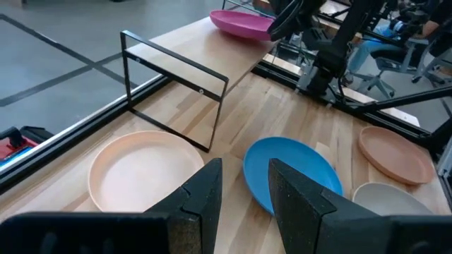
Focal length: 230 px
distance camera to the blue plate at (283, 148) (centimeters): 50.2
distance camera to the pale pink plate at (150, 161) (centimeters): 41.9
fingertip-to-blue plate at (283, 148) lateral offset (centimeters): right: 11.2
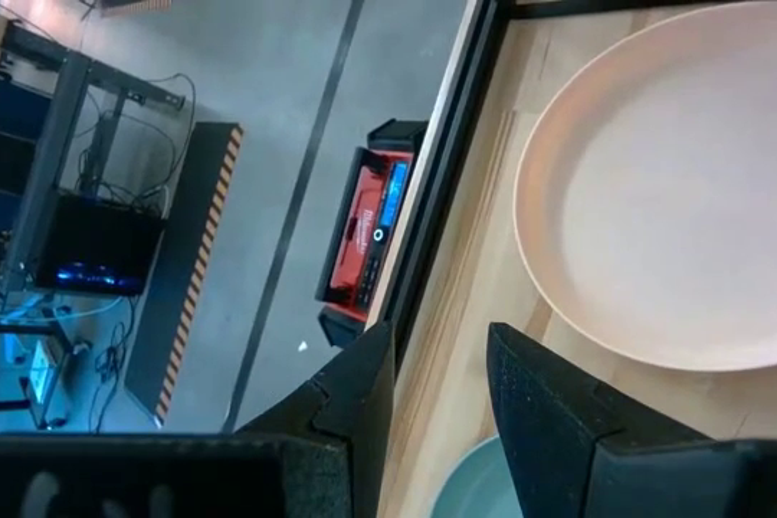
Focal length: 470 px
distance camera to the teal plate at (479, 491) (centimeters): 28.8
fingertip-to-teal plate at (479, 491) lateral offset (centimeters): right: 3.6
